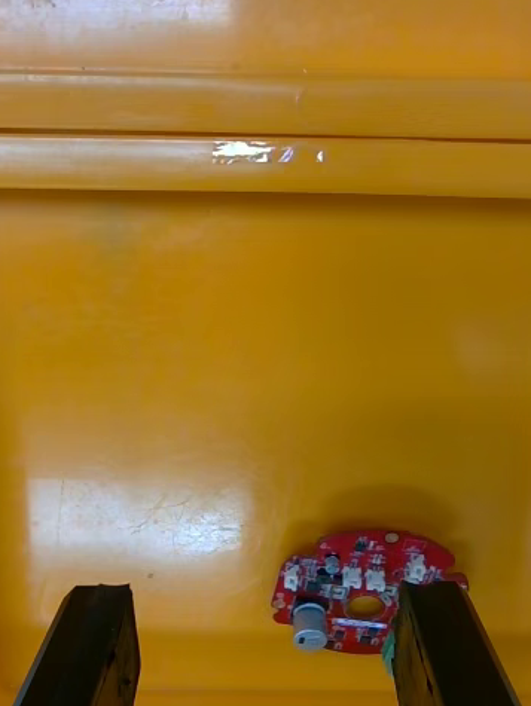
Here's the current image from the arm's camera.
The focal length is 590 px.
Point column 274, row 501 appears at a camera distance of 11.0 in.
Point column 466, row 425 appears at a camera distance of 10.4 in.
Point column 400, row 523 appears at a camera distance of 11.1 in.
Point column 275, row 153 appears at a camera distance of 6.3 in.
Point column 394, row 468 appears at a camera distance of 10.7 in.
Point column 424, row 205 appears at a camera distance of 9.0 in.
